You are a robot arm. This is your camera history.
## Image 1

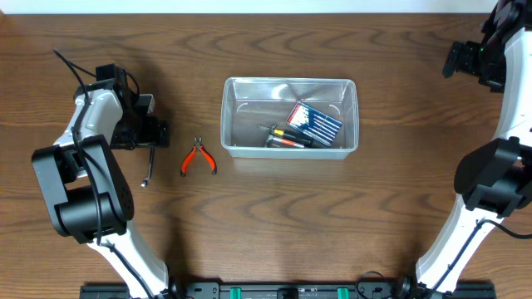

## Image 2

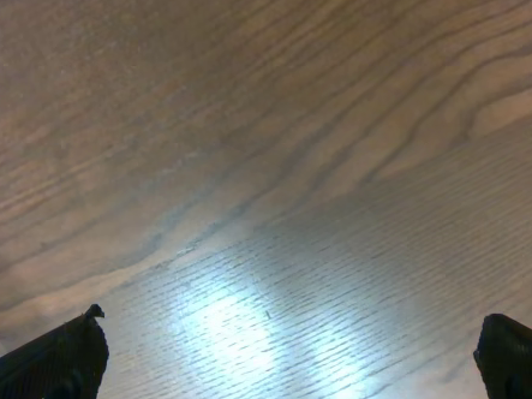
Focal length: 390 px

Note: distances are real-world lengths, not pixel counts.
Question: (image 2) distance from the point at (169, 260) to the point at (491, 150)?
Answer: Somewhere around 9.2 inches.

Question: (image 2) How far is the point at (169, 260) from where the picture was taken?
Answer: I'd say 10.9 inches.

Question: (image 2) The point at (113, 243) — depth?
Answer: The depth is 10.8 inches.

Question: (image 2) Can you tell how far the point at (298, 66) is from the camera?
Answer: Close to 9.6 inches.

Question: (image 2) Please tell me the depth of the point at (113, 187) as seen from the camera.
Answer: Looks like 10.4 inches.

